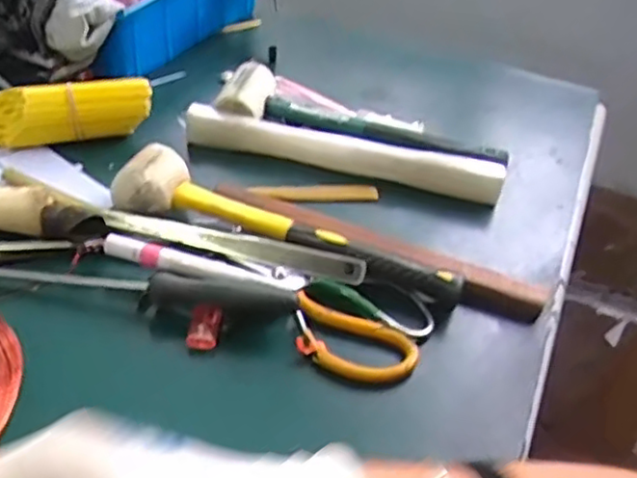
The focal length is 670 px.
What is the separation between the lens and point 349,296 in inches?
19.50

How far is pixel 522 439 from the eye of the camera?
44.4cm

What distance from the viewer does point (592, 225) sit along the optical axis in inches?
53.19

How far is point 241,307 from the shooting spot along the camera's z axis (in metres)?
0.474

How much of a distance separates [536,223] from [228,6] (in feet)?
1.571

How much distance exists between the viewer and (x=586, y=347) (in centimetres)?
105.1

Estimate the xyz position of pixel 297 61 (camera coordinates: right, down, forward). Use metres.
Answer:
(-0.041, -0.345, 1.308)

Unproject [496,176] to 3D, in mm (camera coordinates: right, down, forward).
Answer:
(163, -57, 615)

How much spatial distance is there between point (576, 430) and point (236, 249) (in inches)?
33.39

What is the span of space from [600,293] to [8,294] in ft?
4.150

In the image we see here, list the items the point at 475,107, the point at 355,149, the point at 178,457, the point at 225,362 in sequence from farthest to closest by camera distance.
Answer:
the point at 475,107, the point at 355,149, the point at 225,362, the point at 178,457

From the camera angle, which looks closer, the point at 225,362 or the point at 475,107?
the point at 225,362

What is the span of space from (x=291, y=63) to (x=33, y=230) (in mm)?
879

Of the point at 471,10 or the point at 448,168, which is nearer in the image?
the point at 448,168

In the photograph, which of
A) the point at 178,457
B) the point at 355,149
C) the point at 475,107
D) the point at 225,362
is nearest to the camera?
the point at 178,457

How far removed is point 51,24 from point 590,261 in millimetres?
1133

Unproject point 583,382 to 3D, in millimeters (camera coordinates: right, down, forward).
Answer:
(426, 230, 1083)

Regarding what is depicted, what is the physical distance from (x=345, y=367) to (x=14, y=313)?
23.6cm

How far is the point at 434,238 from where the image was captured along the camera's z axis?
0.616 meters

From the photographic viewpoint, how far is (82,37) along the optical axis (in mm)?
656

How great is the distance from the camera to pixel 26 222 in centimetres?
51.6

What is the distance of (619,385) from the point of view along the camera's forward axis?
1051 millimetres

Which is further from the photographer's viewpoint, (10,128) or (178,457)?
(10,128)
